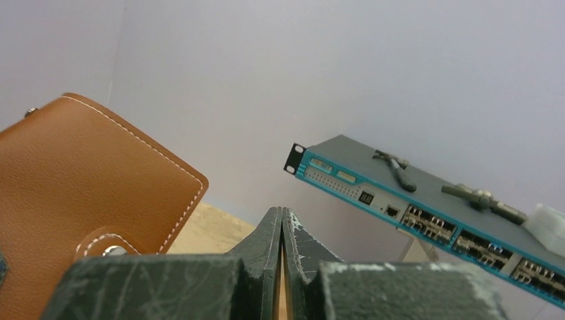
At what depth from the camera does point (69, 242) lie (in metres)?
0.106

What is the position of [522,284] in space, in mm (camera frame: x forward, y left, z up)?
(331, -277, -144)

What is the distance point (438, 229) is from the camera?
35.4cm

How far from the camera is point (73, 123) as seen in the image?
120mm

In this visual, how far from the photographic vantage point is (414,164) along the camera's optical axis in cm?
62.8

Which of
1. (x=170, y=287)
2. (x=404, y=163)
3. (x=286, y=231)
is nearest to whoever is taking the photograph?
(x=170, y=287)

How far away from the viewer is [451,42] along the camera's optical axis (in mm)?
553

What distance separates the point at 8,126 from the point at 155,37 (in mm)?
348

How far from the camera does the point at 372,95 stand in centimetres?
61.7

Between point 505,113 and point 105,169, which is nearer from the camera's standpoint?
point 105,169

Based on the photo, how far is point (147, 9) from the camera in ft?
2.276

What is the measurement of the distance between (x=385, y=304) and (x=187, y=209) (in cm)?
11.7

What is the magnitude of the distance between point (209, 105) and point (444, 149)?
1.758 ft

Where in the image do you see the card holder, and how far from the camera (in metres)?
(80, 176), 0.115 metres

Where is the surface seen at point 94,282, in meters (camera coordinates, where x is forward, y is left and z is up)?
(0.032, 0.020, -0.013)

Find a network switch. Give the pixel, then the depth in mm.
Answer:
(427, 200), 379 mm

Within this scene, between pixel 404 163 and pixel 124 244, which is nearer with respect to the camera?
pixel 124 244

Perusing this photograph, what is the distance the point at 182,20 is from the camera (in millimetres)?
678

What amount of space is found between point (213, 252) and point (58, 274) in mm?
551
